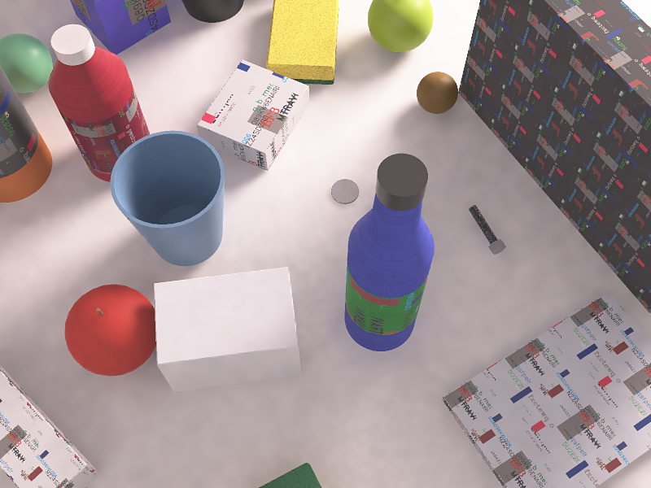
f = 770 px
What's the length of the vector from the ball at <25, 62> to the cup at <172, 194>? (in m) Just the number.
0.196
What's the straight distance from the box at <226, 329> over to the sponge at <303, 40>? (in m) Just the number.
0.328
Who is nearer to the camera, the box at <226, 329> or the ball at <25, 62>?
box
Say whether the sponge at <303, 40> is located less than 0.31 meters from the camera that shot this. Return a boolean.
False
